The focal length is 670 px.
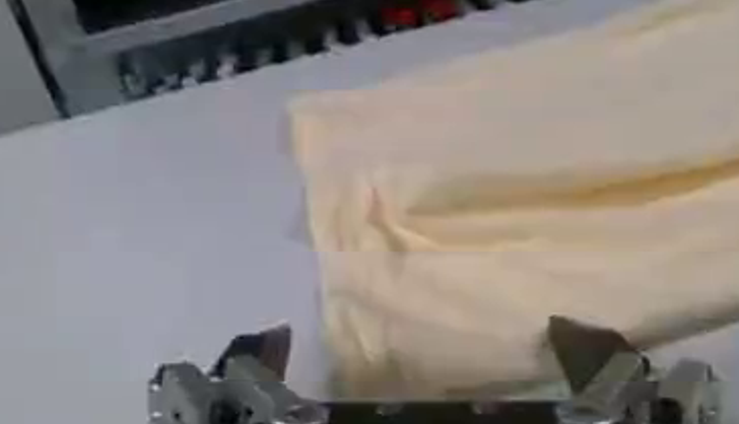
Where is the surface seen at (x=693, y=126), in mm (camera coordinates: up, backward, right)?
(43, -332, 164)

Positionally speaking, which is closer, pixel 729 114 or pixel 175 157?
pixel 729 114

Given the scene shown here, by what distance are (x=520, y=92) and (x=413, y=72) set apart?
3.77 inches

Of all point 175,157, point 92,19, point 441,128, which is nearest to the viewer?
point 441,128

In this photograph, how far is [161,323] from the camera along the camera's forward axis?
29.4 centimetres

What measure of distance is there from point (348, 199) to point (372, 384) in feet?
0.422

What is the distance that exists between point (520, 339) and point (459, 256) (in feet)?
0.186

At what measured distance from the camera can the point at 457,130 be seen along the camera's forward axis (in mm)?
387

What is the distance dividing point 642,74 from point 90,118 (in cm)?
43.1

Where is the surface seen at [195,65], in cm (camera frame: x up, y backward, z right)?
(30.4, -138.4, -35.9)

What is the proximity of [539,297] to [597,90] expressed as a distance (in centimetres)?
18.7

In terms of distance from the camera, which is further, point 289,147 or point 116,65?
point 116,65

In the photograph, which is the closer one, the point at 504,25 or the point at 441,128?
the point at 441,128

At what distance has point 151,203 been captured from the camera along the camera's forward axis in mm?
399

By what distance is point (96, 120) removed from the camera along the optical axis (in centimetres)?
55.7

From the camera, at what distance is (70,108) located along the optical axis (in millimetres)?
1240

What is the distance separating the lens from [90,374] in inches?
10.82

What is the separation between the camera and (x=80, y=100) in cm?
128.6

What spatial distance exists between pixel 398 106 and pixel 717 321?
0.814ft

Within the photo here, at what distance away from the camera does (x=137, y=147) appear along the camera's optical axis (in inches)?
19.03

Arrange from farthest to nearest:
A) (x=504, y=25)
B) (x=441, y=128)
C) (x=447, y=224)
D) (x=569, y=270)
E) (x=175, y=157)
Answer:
(x=504, y=25) → (x=175, y=157) → (x=441, y=128) → (x=447, y=224) → (x=569, y=270)

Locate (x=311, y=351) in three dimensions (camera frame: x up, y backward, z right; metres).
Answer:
(-0.052, -0.256, -0.022)

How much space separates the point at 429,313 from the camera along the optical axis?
0.863 ft
